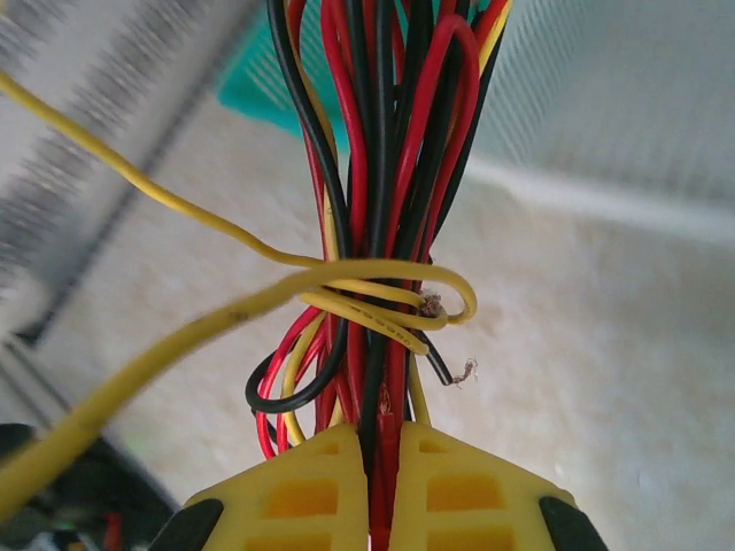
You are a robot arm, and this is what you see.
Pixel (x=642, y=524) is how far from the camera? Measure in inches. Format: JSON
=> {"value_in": 11.3}
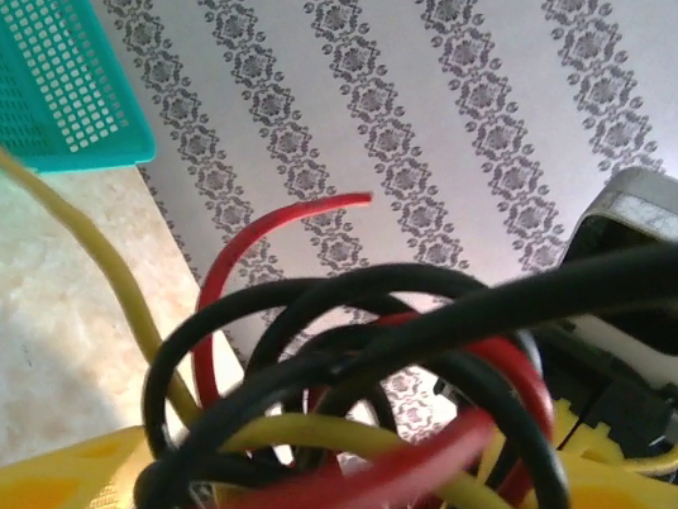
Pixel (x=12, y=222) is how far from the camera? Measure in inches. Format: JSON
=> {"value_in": 18.4}
